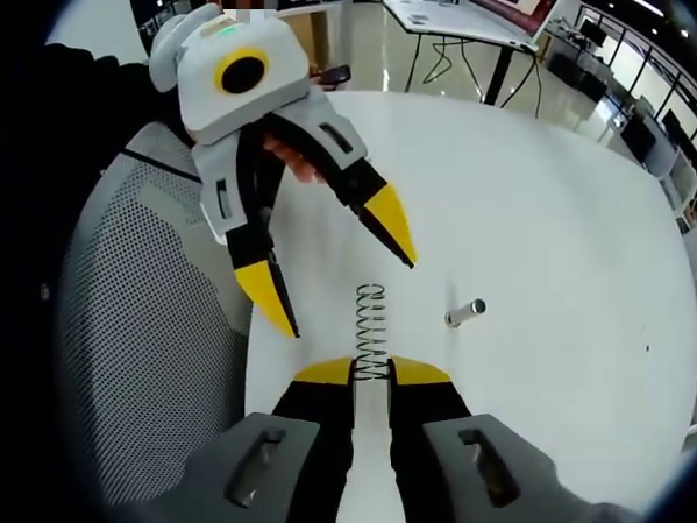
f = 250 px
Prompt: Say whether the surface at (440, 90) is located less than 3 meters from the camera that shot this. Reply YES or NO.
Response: YES

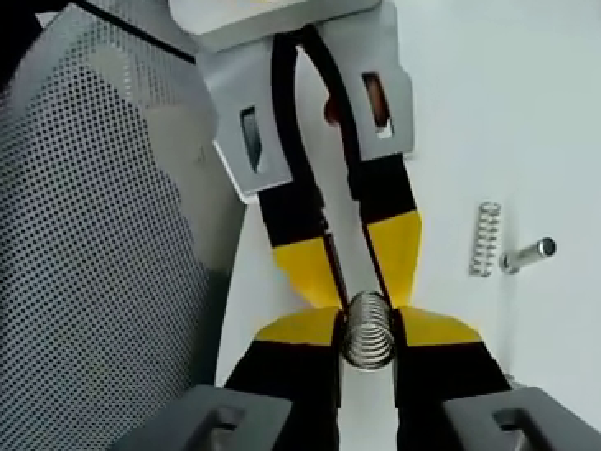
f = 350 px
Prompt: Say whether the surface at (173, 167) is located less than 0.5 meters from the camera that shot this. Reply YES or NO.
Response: YES

